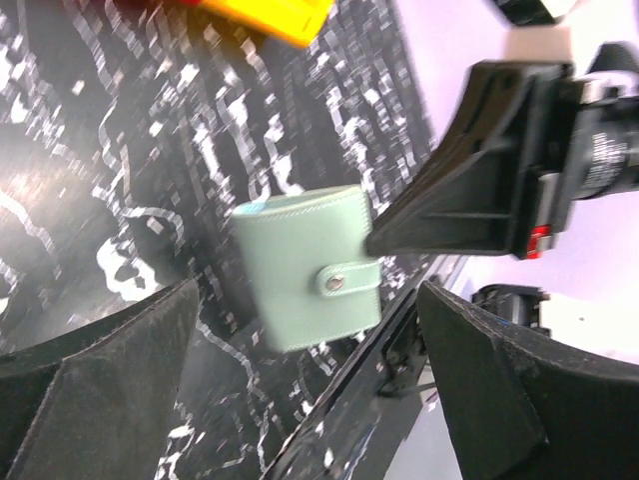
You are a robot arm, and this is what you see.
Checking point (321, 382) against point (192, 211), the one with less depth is point (192, 211).
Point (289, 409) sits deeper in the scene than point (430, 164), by 95 millimeters.
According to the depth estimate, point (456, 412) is 111 millimeters from the camera.
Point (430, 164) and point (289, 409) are 222 millimeters apart.
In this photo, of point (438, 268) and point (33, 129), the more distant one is point (438, 268).
